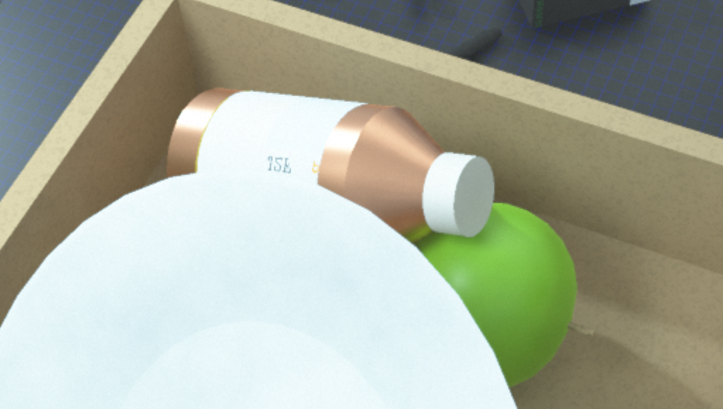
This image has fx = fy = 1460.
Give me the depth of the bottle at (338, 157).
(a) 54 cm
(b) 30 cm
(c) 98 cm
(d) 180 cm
a
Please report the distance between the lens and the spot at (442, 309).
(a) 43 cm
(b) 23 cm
a
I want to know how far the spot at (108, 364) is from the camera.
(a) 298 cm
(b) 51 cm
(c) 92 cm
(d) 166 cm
b
